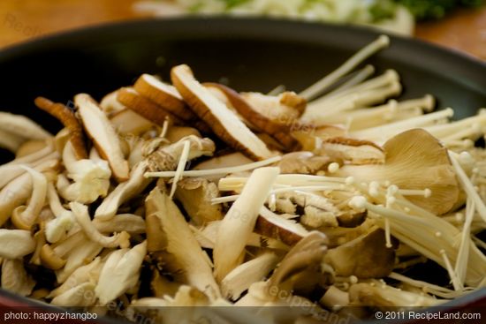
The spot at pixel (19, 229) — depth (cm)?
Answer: I'd say 41.7 cm.
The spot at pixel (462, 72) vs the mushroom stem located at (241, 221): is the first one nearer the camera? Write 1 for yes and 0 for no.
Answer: 0
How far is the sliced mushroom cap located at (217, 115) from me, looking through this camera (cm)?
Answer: It's 45.6 cm away.
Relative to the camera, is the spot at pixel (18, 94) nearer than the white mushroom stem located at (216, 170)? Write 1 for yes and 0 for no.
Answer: 0
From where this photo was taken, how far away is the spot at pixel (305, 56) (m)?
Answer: Estimated at 0.569 m.
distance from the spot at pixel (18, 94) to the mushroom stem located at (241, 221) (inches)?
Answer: Close to 7.5 in.
